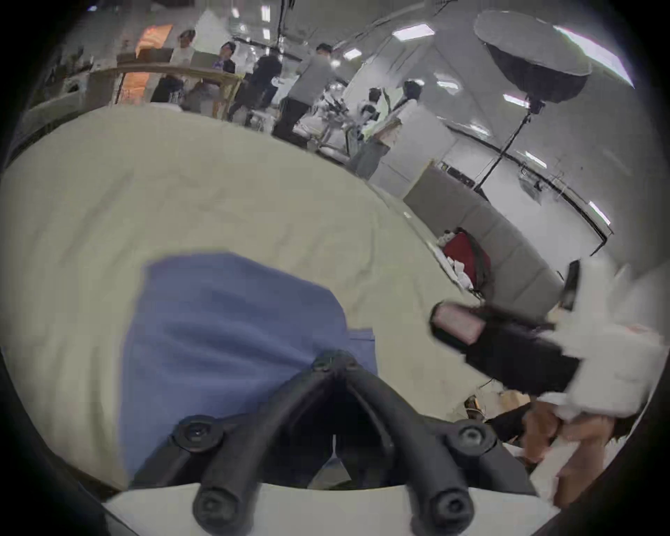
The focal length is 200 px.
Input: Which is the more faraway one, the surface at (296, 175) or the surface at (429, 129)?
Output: The surface at (429, 129)
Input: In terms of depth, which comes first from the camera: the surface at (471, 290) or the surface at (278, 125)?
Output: The surface at (471, 290)
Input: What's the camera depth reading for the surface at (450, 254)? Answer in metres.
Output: Roughly 0.84 m
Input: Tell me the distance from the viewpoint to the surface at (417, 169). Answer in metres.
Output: Roughly 3.03 m
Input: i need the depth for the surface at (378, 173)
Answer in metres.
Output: Roughly 3.05 m
